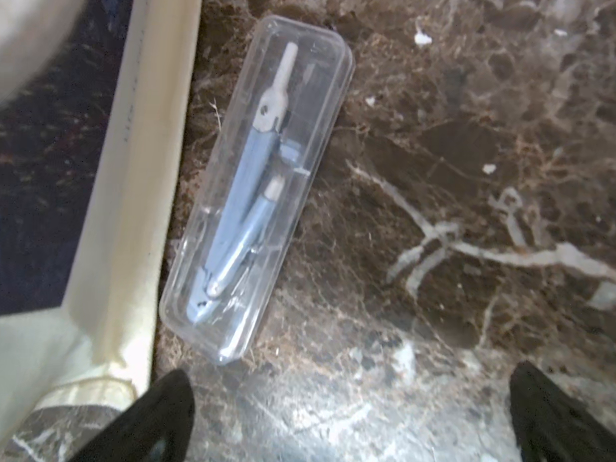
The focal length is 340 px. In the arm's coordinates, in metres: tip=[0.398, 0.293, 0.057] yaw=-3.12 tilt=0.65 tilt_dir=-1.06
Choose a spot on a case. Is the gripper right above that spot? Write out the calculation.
Case: pixel (299, 63)
Going straight down, the gripper lands at: (385, 340)
Error right in the image ≈ -0.032 m
Error up in the image ≈ 0.104 m
Image right, in the arm's axes = (cos(yaw), sin(yaw)) = (cos(-3.12), sin(-3.12)) = (-1.000, -0.022)
Image up, in the arm's axes = (-sin(yaw), cos(yaw)) = (0.022, -1.000)
Move = error right × image right + error up × image up = -0.032 × (-1.000, -0.022) + 0.104 × (0.022, -1.000) = (0.034, -0.103) m
New position = tip + move = (0.398, 0.293) + (0.034, -0.103) = (0.432, 0.190) m
Length of the move = √(0.034² + (-0.103)²) = 0.108 m
Lined up (within 0.02 m)? 0.108 ≥ 0.02, so no
